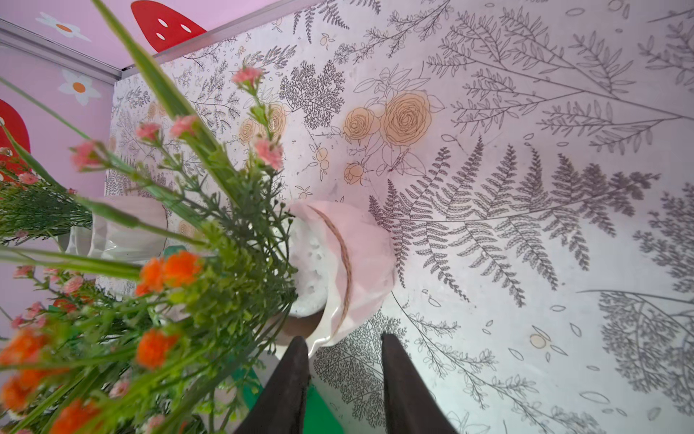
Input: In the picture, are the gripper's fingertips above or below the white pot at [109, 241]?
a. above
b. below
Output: b
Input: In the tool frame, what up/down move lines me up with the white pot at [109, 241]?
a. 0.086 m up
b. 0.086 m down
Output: b
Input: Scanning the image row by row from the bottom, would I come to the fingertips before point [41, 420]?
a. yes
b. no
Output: b
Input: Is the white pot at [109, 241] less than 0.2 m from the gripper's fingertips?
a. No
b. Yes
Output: a
